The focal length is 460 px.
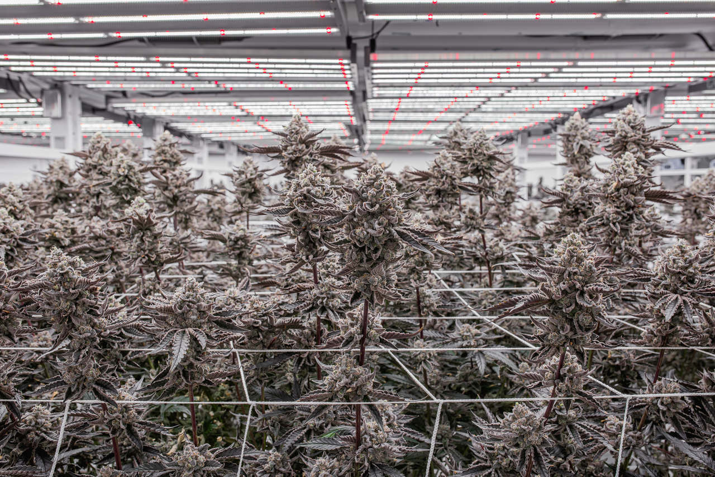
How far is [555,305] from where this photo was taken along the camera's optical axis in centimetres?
156

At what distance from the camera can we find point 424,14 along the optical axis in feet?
14.2

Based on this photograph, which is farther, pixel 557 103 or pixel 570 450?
pixel 557 103

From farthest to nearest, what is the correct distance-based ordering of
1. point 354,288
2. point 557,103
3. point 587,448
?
point 557,103 → point 587,448 → point 354,288

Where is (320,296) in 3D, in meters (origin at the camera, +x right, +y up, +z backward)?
(-0.14, -0.23, -1.82)

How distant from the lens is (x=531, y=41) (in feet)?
22.3

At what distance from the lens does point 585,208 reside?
8.39ft

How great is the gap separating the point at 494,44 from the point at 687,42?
2.83m

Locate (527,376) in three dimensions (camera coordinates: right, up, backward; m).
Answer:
(0.61, -0.49, -1.64)

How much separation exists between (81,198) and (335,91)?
18.5 ft

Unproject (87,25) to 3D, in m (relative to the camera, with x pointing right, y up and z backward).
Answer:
(-2.76, 2.18, -4.69)

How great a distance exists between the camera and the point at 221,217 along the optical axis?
13.2 feet

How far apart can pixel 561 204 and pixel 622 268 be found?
48cm

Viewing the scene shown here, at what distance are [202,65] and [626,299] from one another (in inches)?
222

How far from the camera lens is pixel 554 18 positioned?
468 centimetres

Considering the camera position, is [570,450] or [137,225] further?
[137,225]

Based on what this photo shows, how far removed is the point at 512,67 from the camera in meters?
6.06

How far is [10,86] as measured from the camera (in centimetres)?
746

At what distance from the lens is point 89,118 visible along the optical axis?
9891 millimetres

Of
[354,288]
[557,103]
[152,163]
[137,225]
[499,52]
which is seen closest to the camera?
[354,288]

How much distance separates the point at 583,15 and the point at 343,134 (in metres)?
7.96

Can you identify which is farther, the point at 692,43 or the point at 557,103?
the point at 557,103

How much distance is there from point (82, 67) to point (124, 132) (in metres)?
6.15
